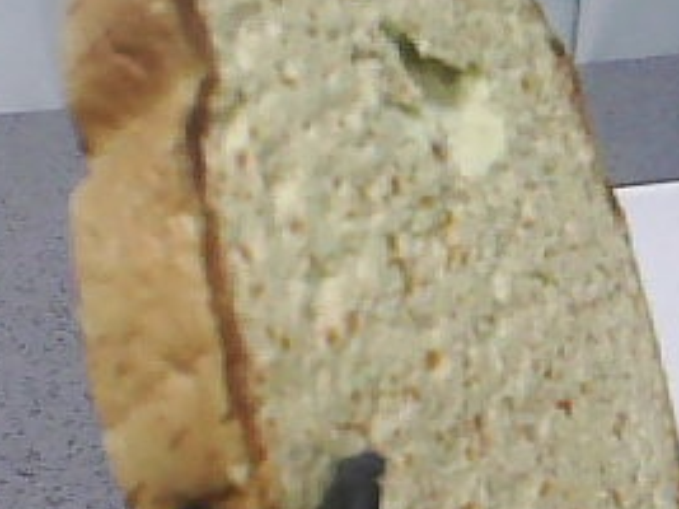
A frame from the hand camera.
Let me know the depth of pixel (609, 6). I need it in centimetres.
78.6 centimetres

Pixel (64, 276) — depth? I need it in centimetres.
55.7 centimetres

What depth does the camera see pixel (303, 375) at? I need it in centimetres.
12.6 centimetres

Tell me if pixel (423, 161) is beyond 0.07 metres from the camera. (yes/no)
Yes

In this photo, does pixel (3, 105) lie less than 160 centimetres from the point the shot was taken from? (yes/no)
Yes

